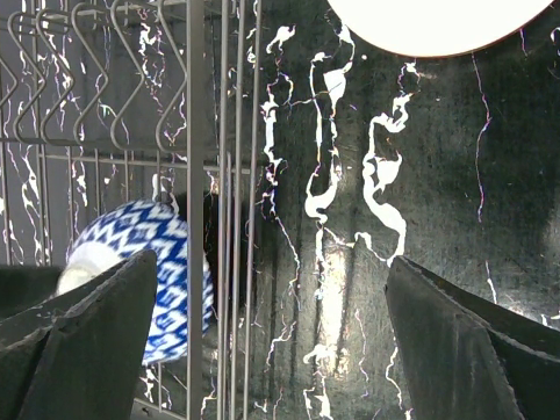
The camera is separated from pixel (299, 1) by 282 millimetres.
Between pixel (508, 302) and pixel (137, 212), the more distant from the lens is pixel (137, 212).
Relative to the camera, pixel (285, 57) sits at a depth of 291 millimetres.
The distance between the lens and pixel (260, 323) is 327 millimetres.
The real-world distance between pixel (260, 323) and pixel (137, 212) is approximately 117 millimetres.
